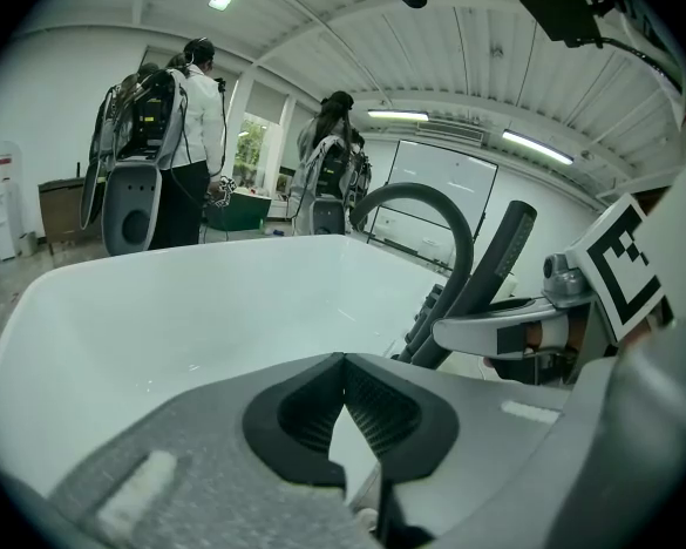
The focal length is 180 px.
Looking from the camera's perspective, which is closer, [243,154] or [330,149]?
[330,149]

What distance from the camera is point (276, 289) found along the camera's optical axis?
805 mm

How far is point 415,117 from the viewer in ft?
7.347

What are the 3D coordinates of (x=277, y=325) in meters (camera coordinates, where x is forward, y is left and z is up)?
(0.844, 0.329, -0.258)

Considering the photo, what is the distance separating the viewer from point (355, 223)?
0.288 meters

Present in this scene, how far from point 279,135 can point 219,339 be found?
3.495 m

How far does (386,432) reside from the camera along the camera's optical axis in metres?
0.067

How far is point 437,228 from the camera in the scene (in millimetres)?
3330

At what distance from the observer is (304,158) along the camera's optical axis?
1071mm

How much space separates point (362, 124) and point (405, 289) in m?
4.532

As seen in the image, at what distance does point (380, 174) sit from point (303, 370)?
14.130 ft

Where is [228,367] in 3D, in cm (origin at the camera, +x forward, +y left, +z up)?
(59.9, 46.3, -38.1)

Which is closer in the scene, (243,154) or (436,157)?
(436,157)

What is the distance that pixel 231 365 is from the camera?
2.016 ft

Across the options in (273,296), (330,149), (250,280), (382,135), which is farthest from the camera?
(382,135)

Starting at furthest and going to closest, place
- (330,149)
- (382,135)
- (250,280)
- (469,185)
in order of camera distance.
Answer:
(382,135)
(469,185)
(330,149)
(250,280)

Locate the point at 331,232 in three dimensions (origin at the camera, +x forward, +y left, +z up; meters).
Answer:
(1.321, 0.089, 0.317)

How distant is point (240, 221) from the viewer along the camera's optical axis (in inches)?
90.03

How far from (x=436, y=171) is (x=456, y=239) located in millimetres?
2061

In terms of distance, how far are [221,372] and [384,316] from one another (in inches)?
33.75

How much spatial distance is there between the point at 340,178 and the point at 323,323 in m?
1.002

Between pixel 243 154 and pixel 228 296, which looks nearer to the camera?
pixel 228 296

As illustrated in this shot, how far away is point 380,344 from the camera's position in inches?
37.63
